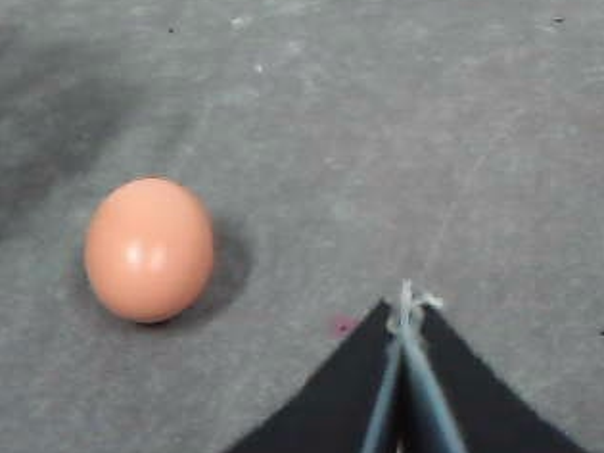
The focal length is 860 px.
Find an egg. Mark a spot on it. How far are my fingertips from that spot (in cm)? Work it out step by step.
Where the fingertips would meet: at (411, 320), depth ≈ 13.4 cm
Egg: at (148, 256), depth ≈ 28.1 cm
Ahead = object depth − fingertip depth = 28.1 − 13.4 = 14.7 cm
Right of the fingertips ≈ -8.6 cm
Down from the fingertips ≈ 0.8 cm
Distance = √(ahead² + right² + down²) = √(14.7² + (-8.6)² + 0.8²) = 17.0 cm
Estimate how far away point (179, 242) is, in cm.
28.8
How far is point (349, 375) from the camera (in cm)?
10.1
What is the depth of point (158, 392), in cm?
27.7
